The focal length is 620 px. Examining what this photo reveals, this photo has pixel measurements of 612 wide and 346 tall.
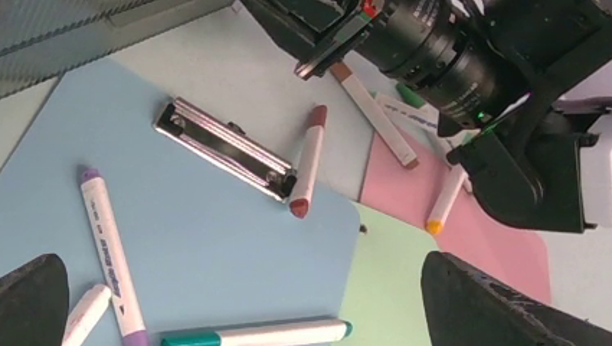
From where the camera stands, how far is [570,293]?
0.59 meters

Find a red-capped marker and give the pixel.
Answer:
(310, 160)

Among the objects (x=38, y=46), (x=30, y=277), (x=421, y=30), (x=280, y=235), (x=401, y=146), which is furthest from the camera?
(x=401, y=146)

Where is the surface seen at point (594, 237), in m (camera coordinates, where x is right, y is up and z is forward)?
(0.296, -0.067, 0.667)

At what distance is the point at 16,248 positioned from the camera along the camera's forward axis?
295 millimetres

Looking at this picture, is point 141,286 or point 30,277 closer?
point 30,277

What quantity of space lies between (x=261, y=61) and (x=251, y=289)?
0.19 meters

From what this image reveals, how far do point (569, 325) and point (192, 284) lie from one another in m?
0.27

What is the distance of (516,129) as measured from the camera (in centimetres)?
37.6

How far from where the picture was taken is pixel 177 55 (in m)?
0.42

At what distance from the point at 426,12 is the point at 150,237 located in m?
0.20

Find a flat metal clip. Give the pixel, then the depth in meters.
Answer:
[223,147], 0.392 meters

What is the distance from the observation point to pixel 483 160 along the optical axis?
38.8 cm

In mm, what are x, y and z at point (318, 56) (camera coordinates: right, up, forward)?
(6, 66, 358)

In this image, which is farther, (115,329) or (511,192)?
(511,192)

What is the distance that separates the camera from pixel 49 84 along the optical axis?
0.35 metres

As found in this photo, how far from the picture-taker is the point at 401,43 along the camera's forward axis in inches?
14.21

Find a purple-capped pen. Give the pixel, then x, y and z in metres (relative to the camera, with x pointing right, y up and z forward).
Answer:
(114, 271), at (-0.100, -0.051, 0.312)

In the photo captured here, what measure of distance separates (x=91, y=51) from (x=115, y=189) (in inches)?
3.10

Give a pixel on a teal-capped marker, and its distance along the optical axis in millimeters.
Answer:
[255,338], 340 millimeters

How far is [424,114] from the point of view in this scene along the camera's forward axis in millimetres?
544
